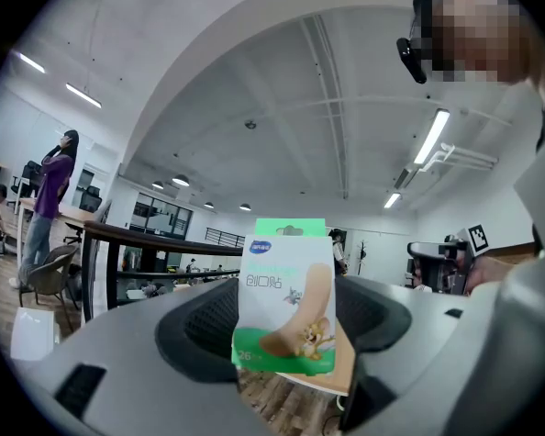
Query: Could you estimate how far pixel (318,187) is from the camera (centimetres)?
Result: Pixel (318,187) sits about 527.0 centimetres away.
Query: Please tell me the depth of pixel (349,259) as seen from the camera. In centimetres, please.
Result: That's 479.1 centimetres.
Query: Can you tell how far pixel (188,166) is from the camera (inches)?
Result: 205.3 inches.
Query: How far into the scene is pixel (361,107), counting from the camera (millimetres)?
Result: Pixel (361,107) sits about 1667 millimetres away.
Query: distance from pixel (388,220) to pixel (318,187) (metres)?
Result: Best guess: 3.089 metres.
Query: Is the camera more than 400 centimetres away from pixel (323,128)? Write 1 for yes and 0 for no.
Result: 0
